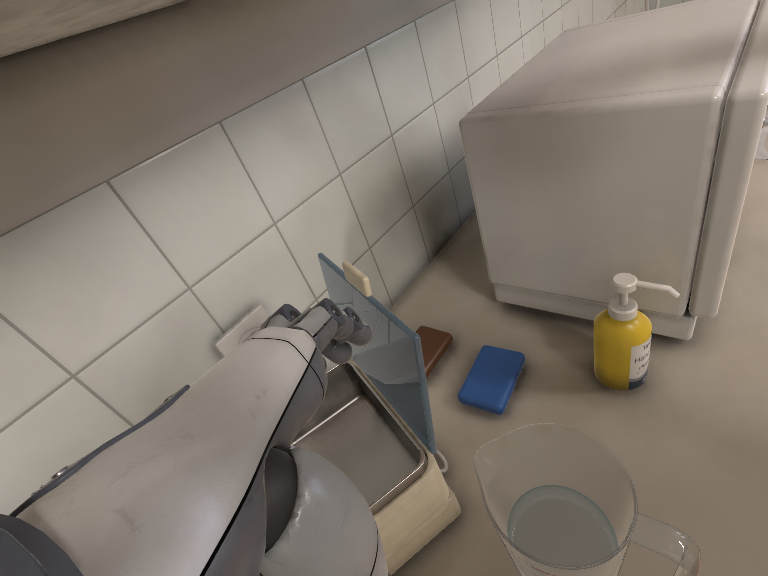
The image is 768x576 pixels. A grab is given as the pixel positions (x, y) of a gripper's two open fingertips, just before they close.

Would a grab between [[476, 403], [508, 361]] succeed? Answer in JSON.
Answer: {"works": false, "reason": "too_narrow"}

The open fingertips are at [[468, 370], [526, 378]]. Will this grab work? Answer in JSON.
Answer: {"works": true}

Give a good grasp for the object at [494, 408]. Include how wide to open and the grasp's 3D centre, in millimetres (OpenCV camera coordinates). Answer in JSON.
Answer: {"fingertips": [[465, 374], [523, 389]], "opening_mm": 89, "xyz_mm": [164, 140, 599]}

